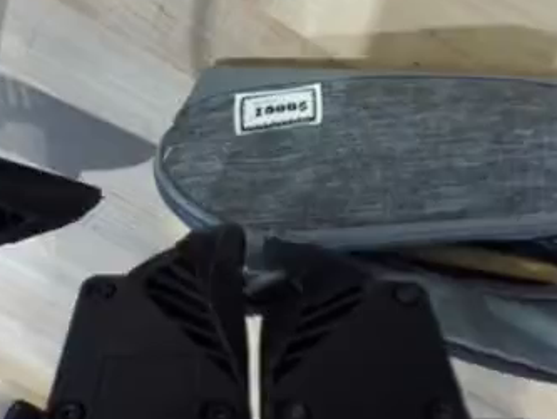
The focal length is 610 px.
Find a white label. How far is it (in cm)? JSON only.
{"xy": [270, 109], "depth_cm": 25.4}
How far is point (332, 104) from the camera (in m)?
0.248
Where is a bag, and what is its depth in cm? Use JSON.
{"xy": [378, 165], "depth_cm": 23.2}
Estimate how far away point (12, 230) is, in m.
0.257
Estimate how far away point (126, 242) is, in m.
0.356
